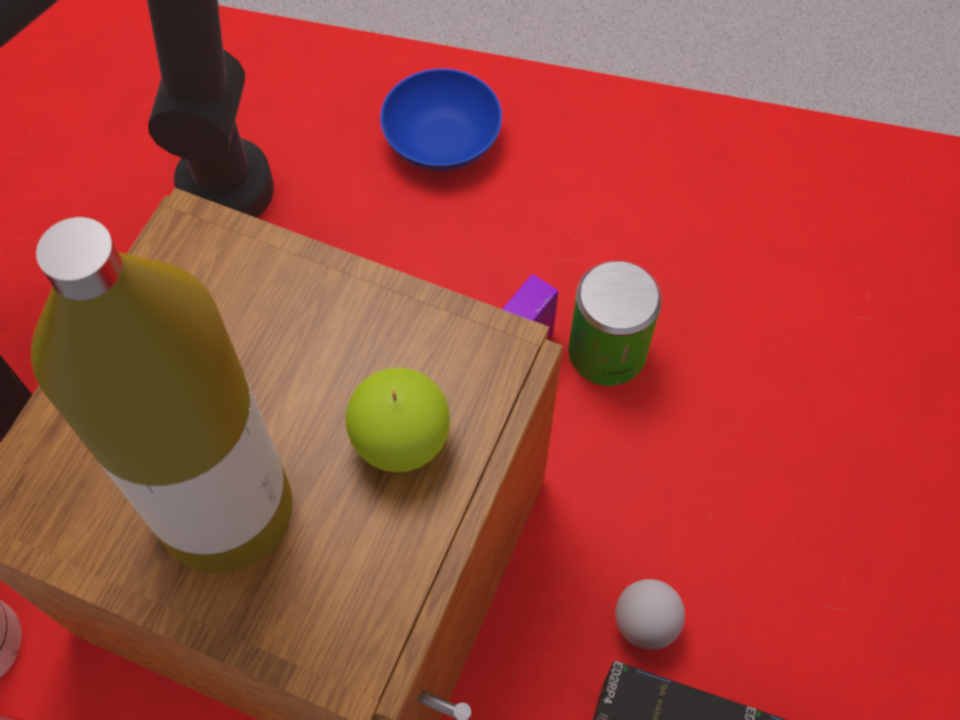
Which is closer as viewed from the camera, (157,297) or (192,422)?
(157,297)

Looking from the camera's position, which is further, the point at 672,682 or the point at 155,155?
the point at 155,155

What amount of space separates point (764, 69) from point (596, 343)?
1412 millimetres

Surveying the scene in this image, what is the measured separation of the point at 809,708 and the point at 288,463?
0.49 meters

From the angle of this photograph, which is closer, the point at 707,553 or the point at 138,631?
the point at 138,631

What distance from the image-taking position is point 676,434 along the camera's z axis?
1.05 meters

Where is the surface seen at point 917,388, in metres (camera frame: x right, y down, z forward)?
(0.407, 0.027, 1.073)

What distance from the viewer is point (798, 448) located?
1045mm

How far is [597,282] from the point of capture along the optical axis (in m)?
1.00

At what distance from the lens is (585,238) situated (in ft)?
3.76

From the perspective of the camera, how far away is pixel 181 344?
1.692ft

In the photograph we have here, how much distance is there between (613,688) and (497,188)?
1.739ft

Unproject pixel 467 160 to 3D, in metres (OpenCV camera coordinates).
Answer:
(-0.012, -0.197, 1.140)

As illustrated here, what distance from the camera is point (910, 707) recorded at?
942 millimetres

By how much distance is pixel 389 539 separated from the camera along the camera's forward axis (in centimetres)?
73.6

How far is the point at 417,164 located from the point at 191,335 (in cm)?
65.4

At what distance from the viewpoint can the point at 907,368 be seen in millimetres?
1082

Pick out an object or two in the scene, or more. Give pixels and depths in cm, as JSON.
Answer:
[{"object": "ball", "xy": [650, 614], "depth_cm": 92.0}, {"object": "bowl", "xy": [441, 119], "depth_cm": 120.9}]
